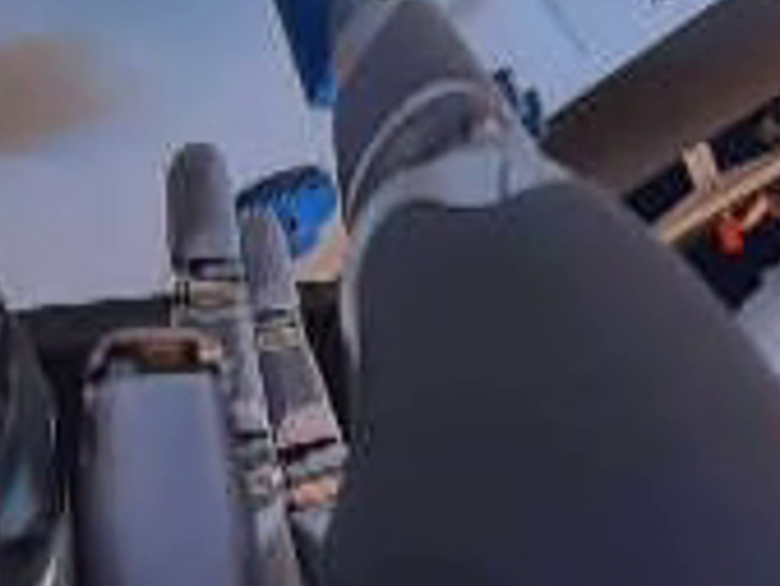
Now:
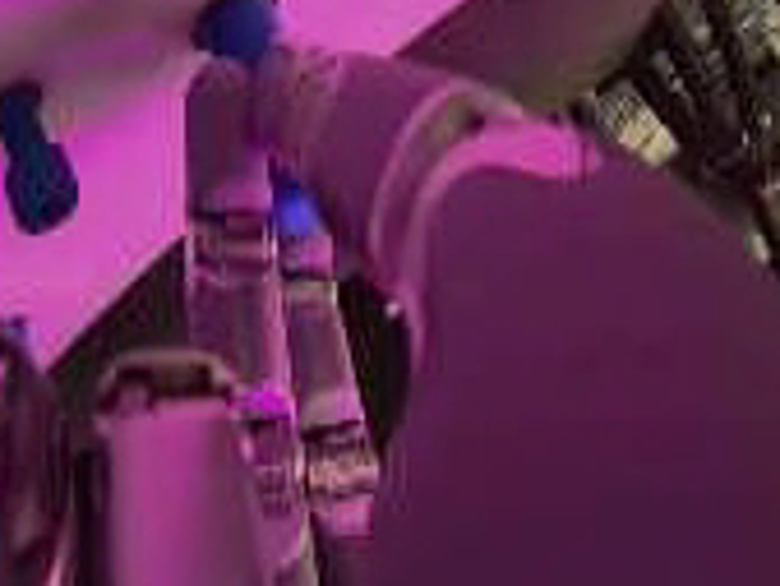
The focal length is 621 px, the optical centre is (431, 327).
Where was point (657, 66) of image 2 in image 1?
out of view
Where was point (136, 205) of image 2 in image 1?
[618, 33]
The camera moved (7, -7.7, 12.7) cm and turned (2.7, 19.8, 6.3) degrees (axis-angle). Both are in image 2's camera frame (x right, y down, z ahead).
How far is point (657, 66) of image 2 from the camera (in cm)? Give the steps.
Same point in image 1: out of view, so can't triangulate
Depth ≈ 62.7 cm
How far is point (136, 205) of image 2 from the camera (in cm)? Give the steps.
Same point in image 1: (618, 33)
Lens distortion: too large to triangulate
Depth ≈ 18.3 cm
